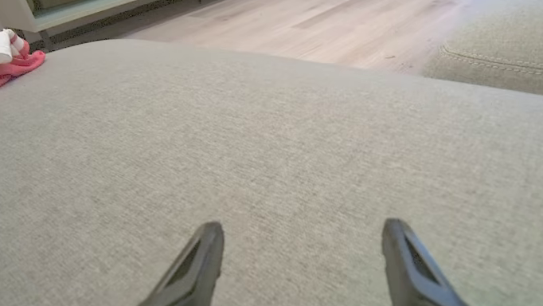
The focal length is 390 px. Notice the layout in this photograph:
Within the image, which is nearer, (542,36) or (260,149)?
(260,149)

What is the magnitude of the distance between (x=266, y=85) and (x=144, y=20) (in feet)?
7.437

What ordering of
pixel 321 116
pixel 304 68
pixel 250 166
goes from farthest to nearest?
pixel 304 68 > pixel 321 116 > pixel 250 166

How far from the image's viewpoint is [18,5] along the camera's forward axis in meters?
1.752

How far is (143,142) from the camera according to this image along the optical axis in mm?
228

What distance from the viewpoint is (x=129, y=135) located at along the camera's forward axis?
239mm

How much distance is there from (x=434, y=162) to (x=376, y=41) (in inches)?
56.21

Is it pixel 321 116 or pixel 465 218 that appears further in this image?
pixel 321 116

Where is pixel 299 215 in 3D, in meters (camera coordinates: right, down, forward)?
(0.011, 0.024, 0.151)

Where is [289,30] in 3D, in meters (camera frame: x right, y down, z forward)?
(0.080, -0.521, 1.761)

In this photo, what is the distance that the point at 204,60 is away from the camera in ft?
1.198

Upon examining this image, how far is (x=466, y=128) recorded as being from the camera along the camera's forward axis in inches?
7.70

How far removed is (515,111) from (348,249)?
5.78 inches

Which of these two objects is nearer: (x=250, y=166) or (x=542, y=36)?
(x=250, y=166)

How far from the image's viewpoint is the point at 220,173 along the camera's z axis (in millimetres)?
186

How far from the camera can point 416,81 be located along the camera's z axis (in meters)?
0.267

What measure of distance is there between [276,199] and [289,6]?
2100mm

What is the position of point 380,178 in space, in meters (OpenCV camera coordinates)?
(0.047, 0.011, 0.165)

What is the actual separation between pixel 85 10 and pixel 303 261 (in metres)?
2.093

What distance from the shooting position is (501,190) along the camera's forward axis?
0.482 feet

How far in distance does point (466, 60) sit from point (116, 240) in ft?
1.273

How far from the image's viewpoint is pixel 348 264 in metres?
0.126

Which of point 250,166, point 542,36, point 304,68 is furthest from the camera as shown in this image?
point 542,36
